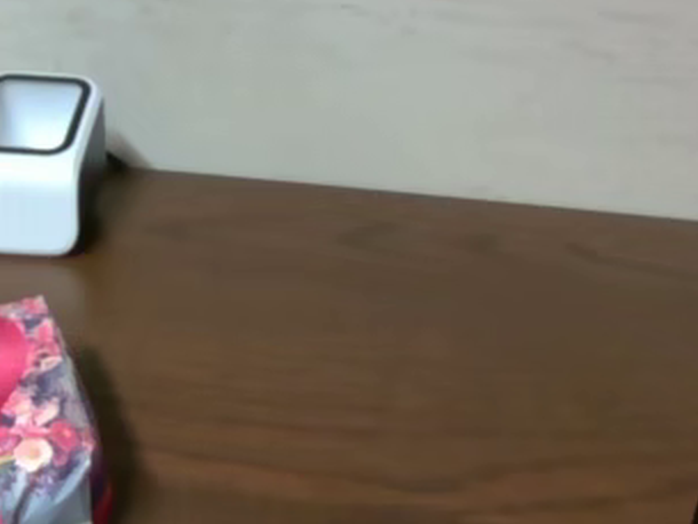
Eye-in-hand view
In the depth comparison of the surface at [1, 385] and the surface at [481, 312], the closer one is the surface at [1, 385].
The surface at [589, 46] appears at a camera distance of 0.569 metres.
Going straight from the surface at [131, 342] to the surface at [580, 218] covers 0.382 metres.
